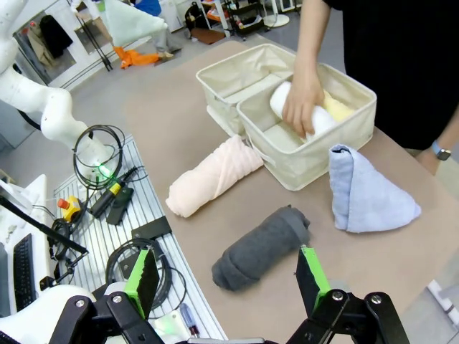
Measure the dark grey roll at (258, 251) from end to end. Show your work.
True size ≈ 21.1 cm
Edge pixels: (216, 284), (304, 217)
Apparent size = √((304 - 216)² + (284 - 217)²) = 111 px
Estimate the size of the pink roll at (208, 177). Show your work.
True size ≈ 24.0 cm
Edge pixels: (168, 206), (251, 148)
Apparent size = √((251 - 168)² + (206 - 148)²) = 101 px
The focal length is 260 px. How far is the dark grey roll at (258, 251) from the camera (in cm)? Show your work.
Distance from the camera = focal length · true size / apparent size = 260 · 21.1 / 111 = 49.4 cm
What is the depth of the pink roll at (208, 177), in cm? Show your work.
Distance from the camera = focal length · true size / apparent size = 260 · 24.0 / 101 = 61.8 cm
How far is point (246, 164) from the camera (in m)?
0.616
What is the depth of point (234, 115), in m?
0.657
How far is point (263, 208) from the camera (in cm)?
58.4
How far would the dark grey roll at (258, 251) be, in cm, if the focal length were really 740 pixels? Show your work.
Distance from the camera = focal length · true size / apparent size = 740 · 21.1 / 111 = 140.7 cm
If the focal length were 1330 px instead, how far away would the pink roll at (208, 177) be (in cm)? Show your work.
Distance from the camera = focal length · true size / apparent size = 1330 · 24.0 / 101 = 316.0 cm
